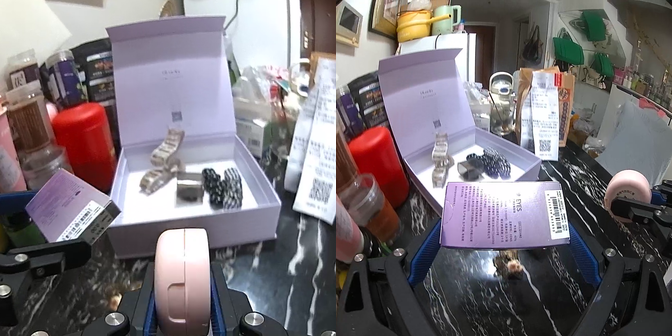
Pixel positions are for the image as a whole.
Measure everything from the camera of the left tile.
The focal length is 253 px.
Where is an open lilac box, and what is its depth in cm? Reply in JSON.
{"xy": [255, 223], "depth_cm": 31.4}
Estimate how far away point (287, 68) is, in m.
0.919
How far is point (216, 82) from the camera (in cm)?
44.6
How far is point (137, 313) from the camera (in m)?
0.082
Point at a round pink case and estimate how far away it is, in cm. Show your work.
Position in the image: (184, 280)
Opposite edges: (154, 283), (210, 283)
Size in the image = 210 - 154 = 56 px
Real size ≈ 2.1 cm
Depth = focal length * real size / size in the image = 253 * 2.1 / 56 = 9.5 cm
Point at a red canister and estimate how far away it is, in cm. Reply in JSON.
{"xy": [85, 141], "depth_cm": 38.3}
